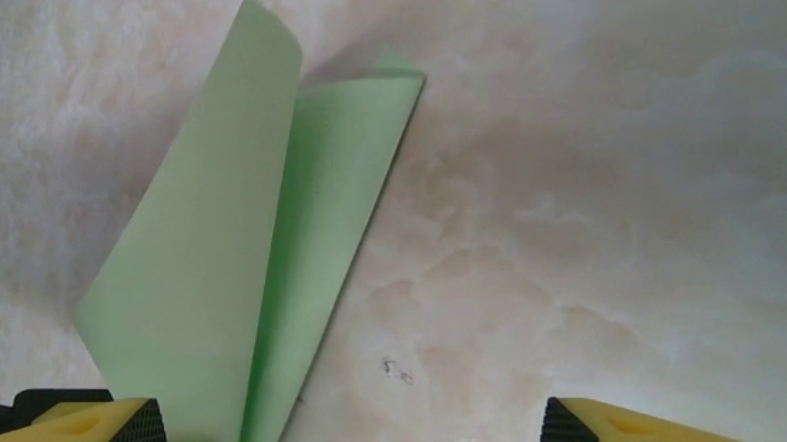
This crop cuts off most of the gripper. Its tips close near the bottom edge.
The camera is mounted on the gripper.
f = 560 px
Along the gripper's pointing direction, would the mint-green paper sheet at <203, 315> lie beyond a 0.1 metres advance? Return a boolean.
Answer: false
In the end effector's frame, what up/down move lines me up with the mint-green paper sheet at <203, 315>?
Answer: down 0.035 metres
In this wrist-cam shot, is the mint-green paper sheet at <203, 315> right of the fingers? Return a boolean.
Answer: false
